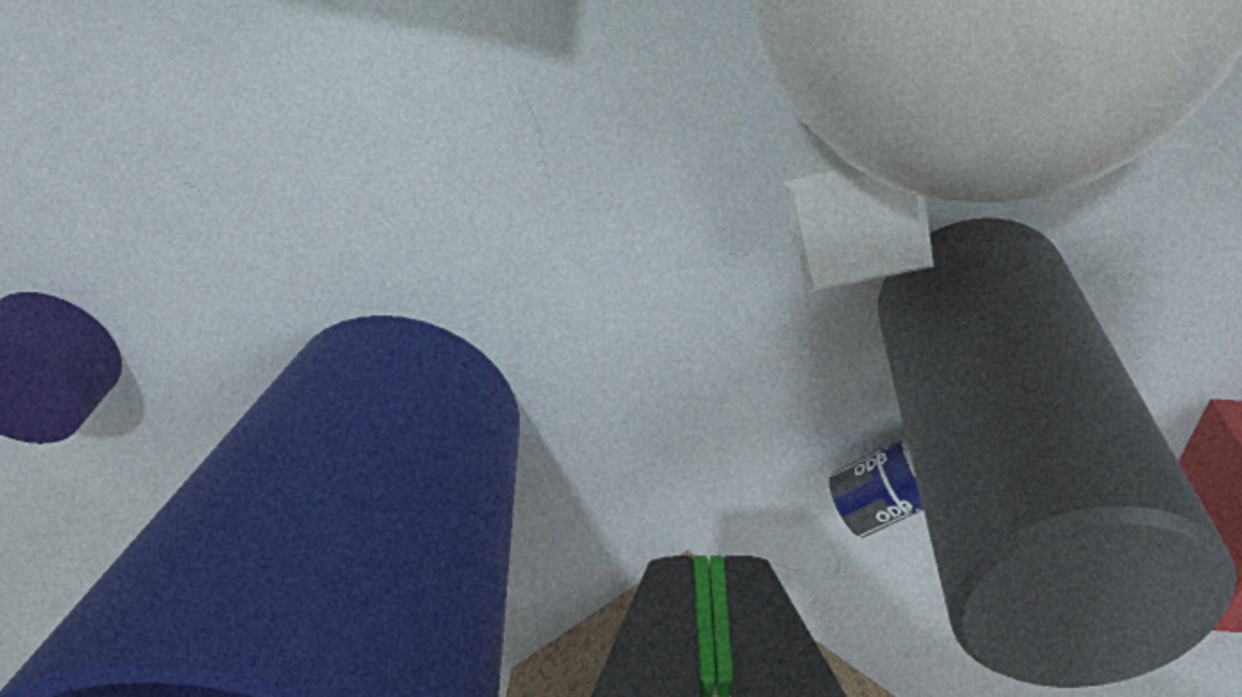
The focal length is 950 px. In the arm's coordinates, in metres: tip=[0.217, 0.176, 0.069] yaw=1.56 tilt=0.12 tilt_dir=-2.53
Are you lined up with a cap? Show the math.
Cap: pixel (31, 368)
Going straight down, the gripper lands at: (710, 370)
Offset right in the image ≈ -0.122 m
Offset up in the image ≈ 0.005 m
Image right, in the arm's axes = (cos(yaw), sin(yaw)) = (cos(1.56), sin(1.56)) = (0.011, 1.000)
Image up, in the arm's axes = (-sin(yaw), cos(yaw)) = (-1.000, 0.011)
Move = offset right × image right + offset up × image up = -0.122 × (0.011, 1.000) + 0.005 × (-1.000, 0.011) = (-0.006, -0.122) m
Goal = tip + move = (0.217, 0.176) + (-0.006, -0.122) = (0.211, 0.054) m
Length of the move = √((-0.006)² + (-0.122)²) = 0.122 m
Lined up (within 0.02 m)? 0.122 ≥ 0.02, so no
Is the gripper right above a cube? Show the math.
Cube: pixel (848, 217)
Going straight down, the gripper lands at: (710, 370)
Offset right in the image ≈ 0.019 m
Offset up in the image ≈ 0.043 m
Image right, in the arm's axes = (cos(yaw), sin(yaw)) = (cos(1.56), sin(1.56)) = (0.011, 1.000)
Image up, in the arm's axes = (-sin(yaw), cos(yaw)) = (-1.000, 0.011)
Move = offset right × image right + offset up × image up = 0.019 × (0.011, 1.000) + 0.043 × (-1.000, 0.011) = (-0.043, 0.019) m
Goal = tip + move = (0.217, 0.176) + (-0.043, 0.019) = (0.174, 0.195) m
Length of the move = √((-0.043)² + 0.019²) = 0.047 m
Lined up (within 0.02 m)? 0.047 ≥ 0.02, so no
